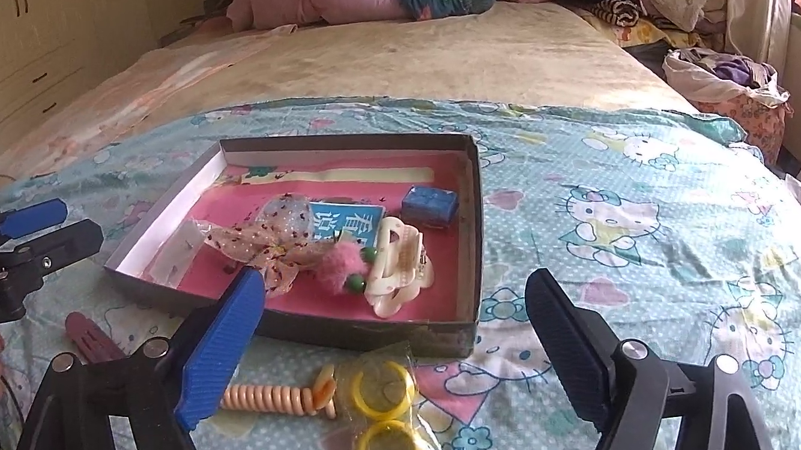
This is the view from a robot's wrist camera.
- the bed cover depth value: 263mm
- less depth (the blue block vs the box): the blue block
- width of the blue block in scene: 45mm
